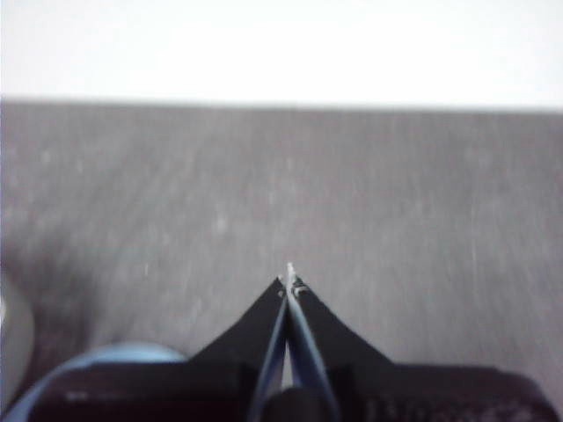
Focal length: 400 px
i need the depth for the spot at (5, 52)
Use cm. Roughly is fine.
79 centimeters
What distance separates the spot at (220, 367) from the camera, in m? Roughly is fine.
0.06 meters
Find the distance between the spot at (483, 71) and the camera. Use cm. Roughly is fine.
71 centimeters
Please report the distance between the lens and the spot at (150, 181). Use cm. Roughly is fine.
62 centimeters
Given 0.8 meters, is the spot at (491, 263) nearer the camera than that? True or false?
true
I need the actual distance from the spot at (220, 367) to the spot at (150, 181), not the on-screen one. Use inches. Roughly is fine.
24 inches
